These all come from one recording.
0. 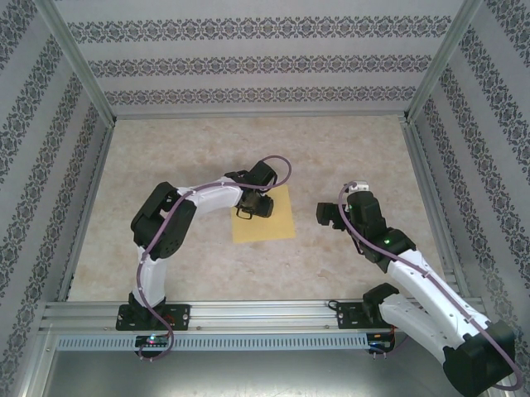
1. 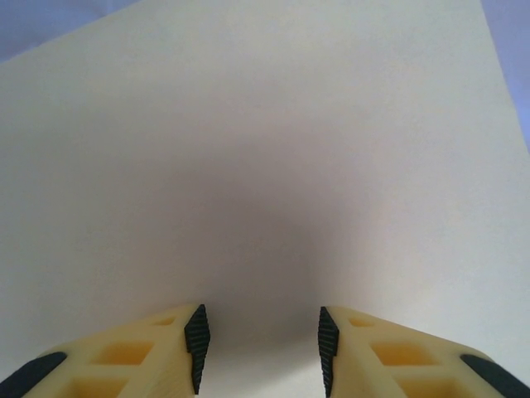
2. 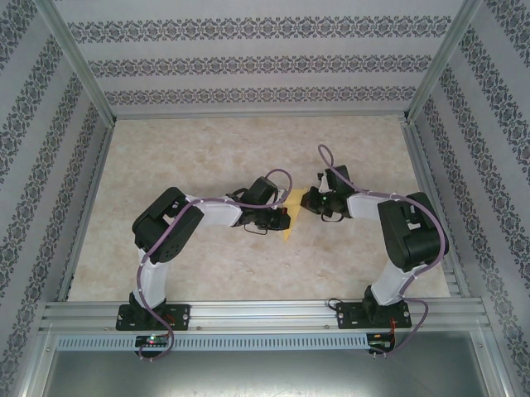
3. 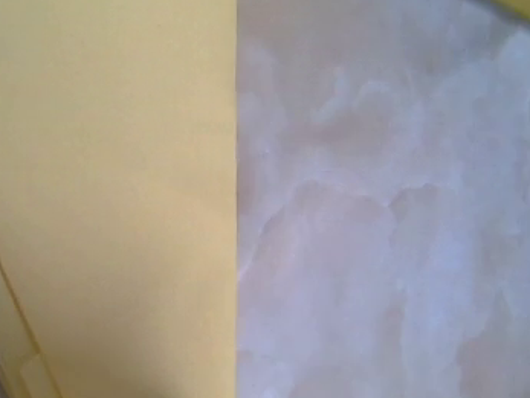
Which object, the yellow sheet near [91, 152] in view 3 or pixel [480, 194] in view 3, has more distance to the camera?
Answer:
Pixel [480, 194] in view 3.
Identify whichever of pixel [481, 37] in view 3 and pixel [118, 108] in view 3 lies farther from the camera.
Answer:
Pixel [481, 37] in view 3.
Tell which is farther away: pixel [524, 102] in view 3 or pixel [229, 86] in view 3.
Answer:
Pixel [524, 102] in view 3.
